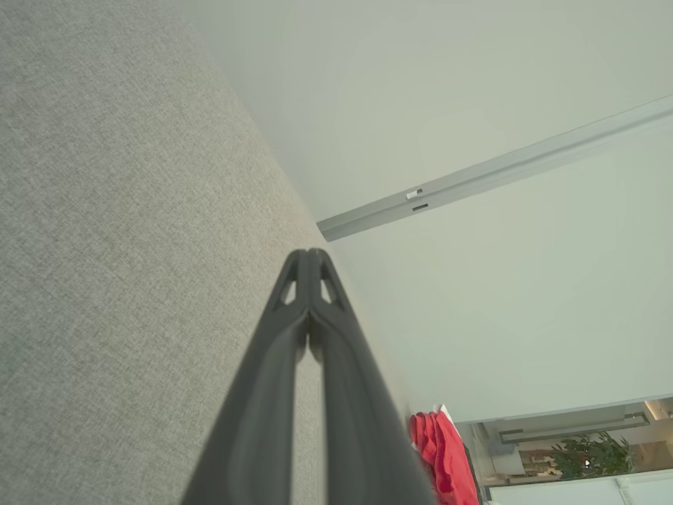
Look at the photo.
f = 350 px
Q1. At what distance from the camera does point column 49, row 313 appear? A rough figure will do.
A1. 13 centimeters

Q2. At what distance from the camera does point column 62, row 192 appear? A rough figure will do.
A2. 15 centimeters

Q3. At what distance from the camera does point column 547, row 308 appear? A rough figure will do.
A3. 97 centimeters

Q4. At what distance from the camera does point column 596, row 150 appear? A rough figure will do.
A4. 70 centimeters

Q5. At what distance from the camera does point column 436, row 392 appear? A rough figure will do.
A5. 125 centimeters

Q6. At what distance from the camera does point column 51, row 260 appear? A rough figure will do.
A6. 14 centimeters

